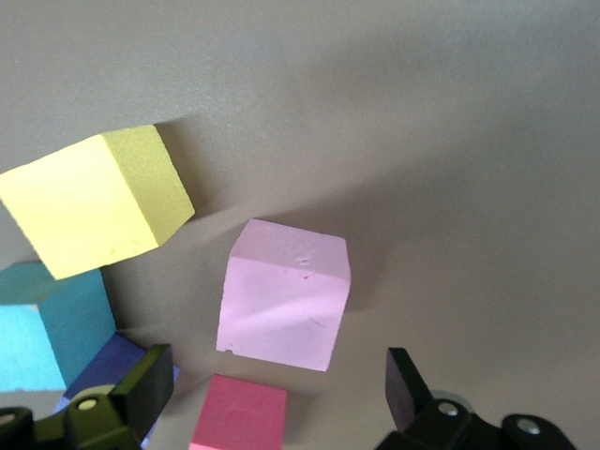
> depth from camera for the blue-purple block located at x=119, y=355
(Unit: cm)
Maybe 25.9 centimeters.
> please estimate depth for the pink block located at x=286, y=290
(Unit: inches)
The camera is 7.4 inches from the pink block located at x=286, y=290.
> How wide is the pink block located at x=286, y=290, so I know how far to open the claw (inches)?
I'd estimate 2.5 inches.
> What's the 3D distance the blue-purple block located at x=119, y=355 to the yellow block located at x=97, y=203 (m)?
Looks like 0.136 meters.
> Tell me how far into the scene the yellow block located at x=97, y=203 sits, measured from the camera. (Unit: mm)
The yellow block located at x=97, y=203 sits about 175 millimeters away.
